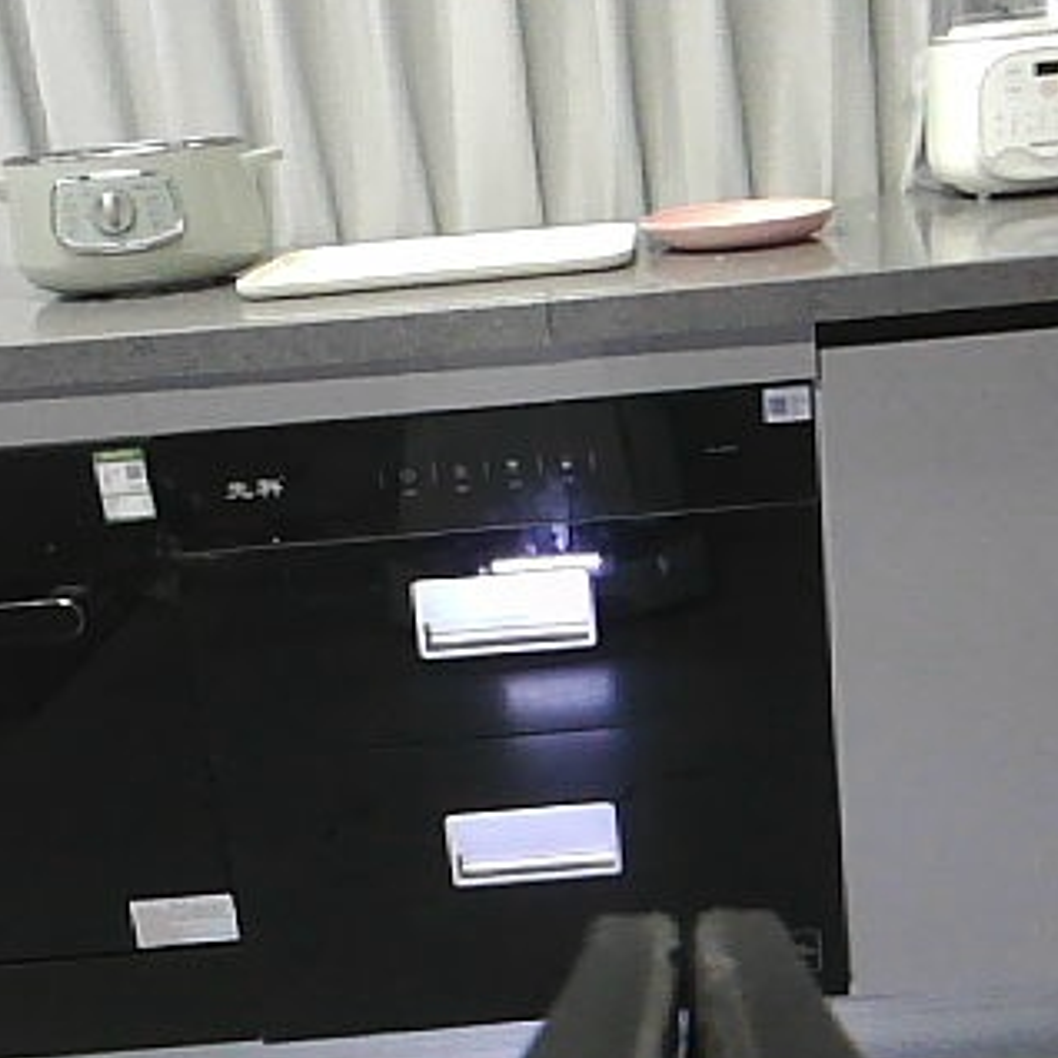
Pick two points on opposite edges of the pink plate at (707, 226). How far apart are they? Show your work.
True span ≈ 17.8 cm
Edge pixels: (644, 232), (826, 217)
Span in pixels = √((826 - 644)² + (232 - 217)²) = 183 px
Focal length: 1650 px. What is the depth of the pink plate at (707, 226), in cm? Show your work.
Distance = focal length × true span / span in pixels = 1650 × 17.8 / 183 = 160.5 cm
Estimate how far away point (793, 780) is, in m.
1.575
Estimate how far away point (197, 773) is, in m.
1.566
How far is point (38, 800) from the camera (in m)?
1.571
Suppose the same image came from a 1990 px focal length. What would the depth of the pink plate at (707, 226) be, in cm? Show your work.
Distance = focal length × true span / span in pixels = 1990 × 17.8 / 183 = 193.6 cm
